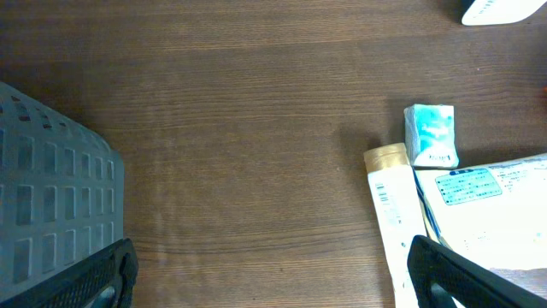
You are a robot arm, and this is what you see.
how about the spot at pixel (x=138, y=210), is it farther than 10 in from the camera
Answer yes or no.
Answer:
Yes
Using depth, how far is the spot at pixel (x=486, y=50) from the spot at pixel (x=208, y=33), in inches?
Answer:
Around 15.0 in.
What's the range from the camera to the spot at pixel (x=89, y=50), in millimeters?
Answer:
Somewhere near 389 mm.
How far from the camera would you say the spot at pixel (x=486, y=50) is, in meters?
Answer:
Looks like 0.371 m.
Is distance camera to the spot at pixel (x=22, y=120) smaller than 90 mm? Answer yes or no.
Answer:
No
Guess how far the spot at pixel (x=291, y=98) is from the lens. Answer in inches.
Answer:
Depth: 14.6 in.
